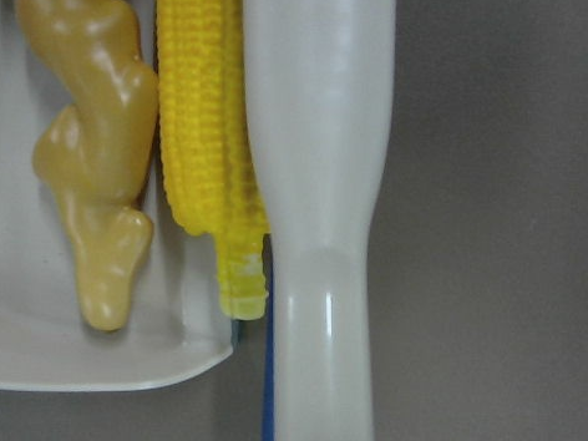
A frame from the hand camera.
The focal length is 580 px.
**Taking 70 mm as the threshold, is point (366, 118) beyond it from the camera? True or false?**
true

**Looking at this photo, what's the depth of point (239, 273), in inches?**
7.7 in

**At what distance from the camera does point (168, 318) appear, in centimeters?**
23.7 cm

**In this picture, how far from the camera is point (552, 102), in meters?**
0.219 m

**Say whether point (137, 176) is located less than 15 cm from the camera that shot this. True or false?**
false

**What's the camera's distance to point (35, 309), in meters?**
0.245 m

